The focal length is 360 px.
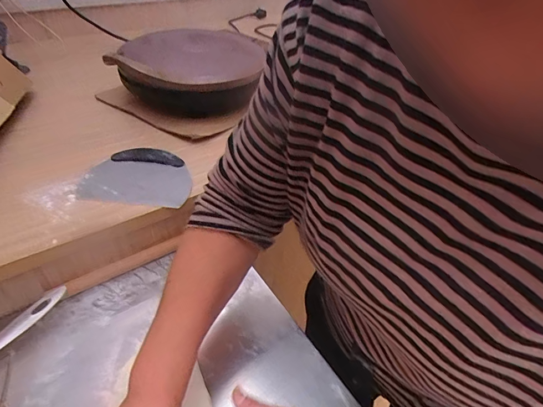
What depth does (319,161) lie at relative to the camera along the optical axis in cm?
28.8

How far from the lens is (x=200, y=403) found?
37.9cm

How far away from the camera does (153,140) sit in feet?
2.054

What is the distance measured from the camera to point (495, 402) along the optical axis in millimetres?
235

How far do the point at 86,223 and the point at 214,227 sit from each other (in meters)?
0.209

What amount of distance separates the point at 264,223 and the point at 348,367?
25.56 inches

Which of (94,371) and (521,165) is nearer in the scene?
(521,165)

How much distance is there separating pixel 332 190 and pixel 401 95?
0.294ft

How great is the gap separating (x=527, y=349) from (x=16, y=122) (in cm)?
72.6

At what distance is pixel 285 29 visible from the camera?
290 millimetres

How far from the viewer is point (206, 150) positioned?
2.038 feet

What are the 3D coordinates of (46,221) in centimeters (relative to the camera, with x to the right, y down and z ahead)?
(-29.4, 2.4, 46.8)

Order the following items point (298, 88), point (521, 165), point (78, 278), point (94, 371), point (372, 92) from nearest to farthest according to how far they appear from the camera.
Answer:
point (521, 165)
point (372, 92)
point (298, 88)
point (94, 371)
point (78, 278)

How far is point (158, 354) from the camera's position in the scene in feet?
1.107

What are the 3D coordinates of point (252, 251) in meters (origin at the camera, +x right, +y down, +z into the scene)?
(-0.021, 0.055, 0.403)

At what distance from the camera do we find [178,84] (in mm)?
623

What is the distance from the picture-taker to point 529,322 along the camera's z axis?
19.7cm

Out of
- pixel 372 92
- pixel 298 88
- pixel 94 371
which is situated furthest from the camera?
pixel 94 371

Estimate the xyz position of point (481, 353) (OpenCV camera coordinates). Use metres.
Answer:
(0.130, 0.093, 0.221)

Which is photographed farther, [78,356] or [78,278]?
[78,278]

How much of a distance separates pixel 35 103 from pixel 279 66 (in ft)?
1.931

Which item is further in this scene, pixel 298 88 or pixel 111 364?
pixel 111 364

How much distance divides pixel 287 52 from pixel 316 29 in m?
0.039
